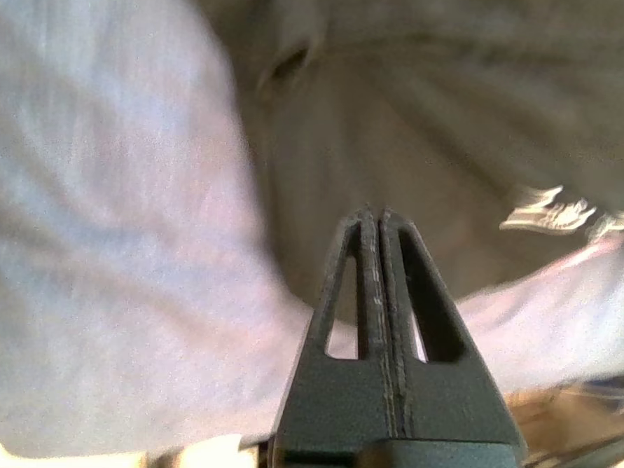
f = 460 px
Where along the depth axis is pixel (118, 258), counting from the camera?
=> 0.249 m or so.
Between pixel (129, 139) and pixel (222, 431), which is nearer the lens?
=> Going with pixel (129, 139).
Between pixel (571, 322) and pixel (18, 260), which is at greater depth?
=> pixel (571, 322)
